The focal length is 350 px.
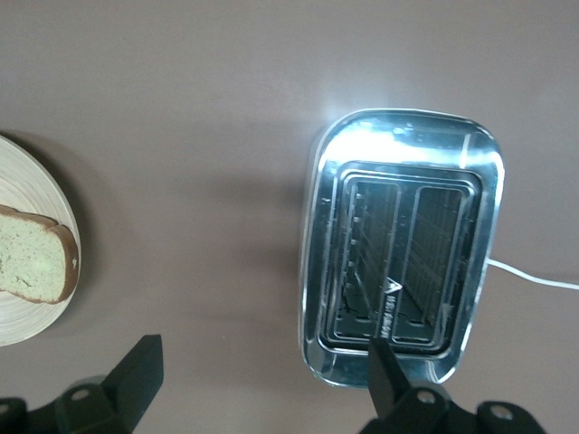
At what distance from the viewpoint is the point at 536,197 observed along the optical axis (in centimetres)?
46.2

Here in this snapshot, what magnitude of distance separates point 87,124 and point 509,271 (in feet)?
1.984

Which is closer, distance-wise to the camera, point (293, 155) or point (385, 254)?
point (385, 254)

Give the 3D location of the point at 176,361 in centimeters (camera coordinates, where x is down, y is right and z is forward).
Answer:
(21.5, -17.3, 52.3)

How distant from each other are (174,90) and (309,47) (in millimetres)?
178

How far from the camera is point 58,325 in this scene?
1.691 ft

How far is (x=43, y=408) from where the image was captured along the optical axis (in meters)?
0.105

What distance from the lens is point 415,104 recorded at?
0.438 m

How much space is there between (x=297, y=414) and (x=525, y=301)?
378 mm

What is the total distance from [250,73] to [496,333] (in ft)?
1.637

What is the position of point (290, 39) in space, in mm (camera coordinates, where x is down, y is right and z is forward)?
(-218, -1, 424)

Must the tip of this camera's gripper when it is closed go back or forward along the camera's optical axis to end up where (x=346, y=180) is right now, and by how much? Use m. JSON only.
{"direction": "forward", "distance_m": 0.115}

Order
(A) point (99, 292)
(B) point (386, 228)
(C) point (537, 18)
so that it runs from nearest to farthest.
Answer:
(B) point (386, 228)
(C) point (537, 18)
(A) point (99, 292)

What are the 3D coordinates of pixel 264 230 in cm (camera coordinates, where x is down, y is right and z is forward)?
(1.6, -3.7, 47.7)

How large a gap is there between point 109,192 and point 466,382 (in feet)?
1.922

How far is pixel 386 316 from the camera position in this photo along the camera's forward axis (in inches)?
12.09

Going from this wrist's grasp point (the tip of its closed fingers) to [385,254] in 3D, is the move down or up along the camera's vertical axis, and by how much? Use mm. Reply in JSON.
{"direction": "up", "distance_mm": 29}

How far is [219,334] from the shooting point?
512 millimetres

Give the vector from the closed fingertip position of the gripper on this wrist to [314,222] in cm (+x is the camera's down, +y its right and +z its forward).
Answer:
(-5.6, 2.9, 12.6)

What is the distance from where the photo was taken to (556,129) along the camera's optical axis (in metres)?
0.442

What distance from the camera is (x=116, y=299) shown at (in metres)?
0.504

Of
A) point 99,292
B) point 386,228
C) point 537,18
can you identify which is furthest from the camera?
point 99,292

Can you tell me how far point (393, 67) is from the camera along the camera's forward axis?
42.9 cm

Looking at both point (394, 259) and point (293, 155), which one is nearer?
point (394, 259)

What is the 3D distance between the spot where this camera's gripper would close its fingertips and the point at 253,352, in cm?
38.3

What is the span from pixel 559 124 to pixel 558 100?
0.095 feet
